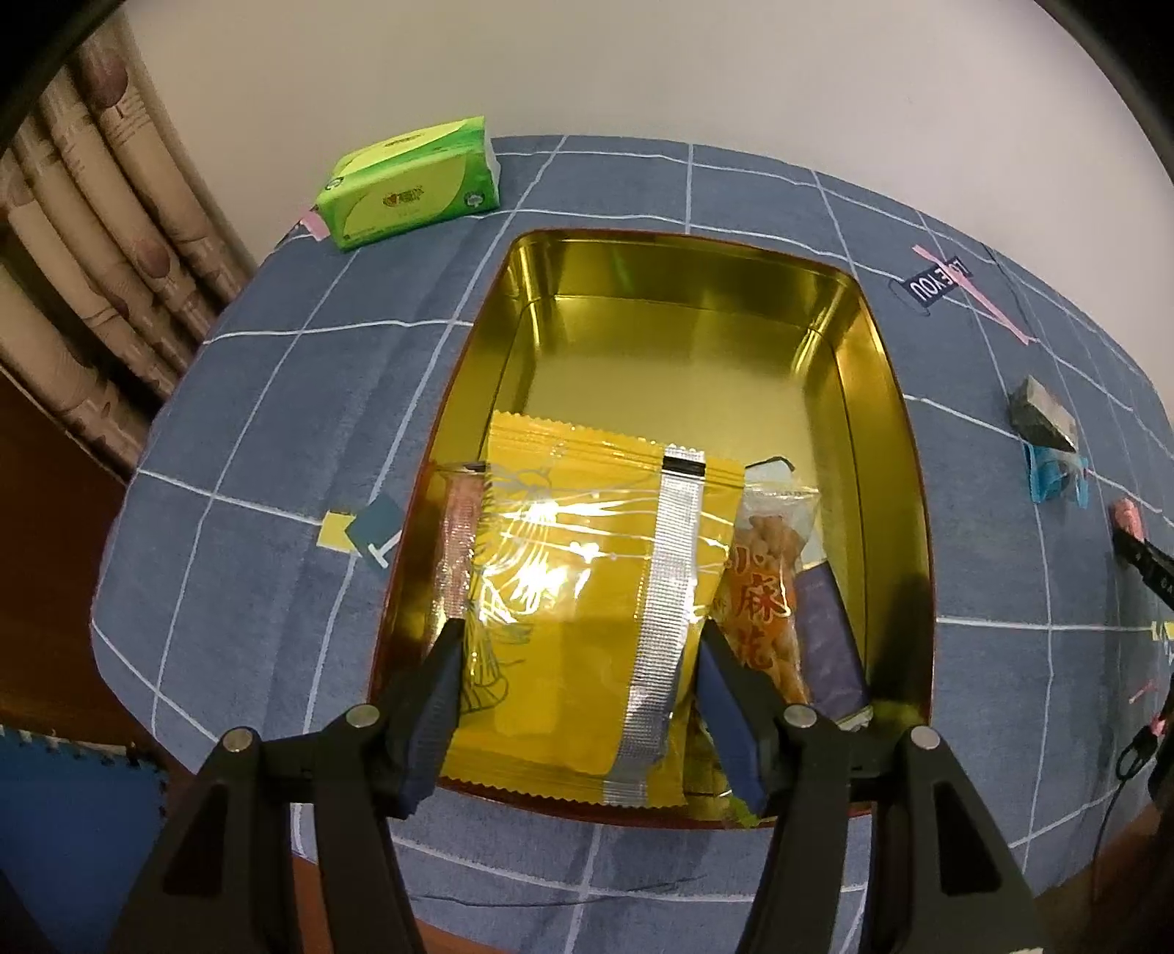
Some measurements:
1. Jaw opening for the yellow snack bag, in cm? No need to be exact. Spell it out.
Six centimetres
2. What's the camera depth reading for the green tissue pack, in cm? No need to be exact. Spell it out.
Twenty-four centimetres
3. Need depth of the yellow snack bag from the camera. Answer in cm. No need to be exact. Spell it out.
Eleven centimetres
4. Let me check the distance from the yellow snack bag seen at (x=601, y=544) to the green tissue pack seen at (x=434, y=173). Answer in cm. No need to be exact. Spell it out.
Thirty centimetres
